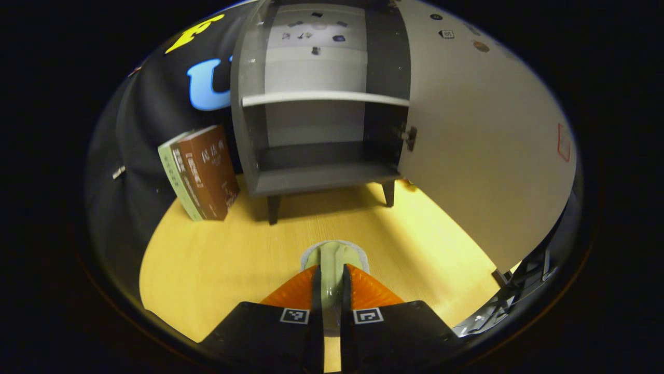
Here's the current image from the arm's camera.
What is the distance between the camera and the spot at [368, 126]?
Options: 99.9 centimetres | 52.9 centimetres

52.9 centimetres

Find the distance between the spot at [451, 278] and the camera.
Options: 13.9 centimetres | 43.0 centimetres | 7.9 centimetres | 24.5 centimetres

24.5 centimetres

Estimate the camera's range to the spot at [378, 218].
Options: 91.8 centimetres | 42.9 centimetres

42.9 centimetres

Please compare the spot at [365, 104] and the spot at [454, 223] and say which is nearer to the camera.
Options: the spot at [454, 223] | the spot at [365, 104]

the spot at [454, 223]

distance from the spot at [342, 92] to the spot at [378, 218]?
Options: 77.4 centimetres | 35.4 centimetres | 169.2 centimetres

35.4 centimetres

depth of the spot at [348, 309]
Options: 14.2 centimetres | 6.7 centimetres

6.7 centimetres

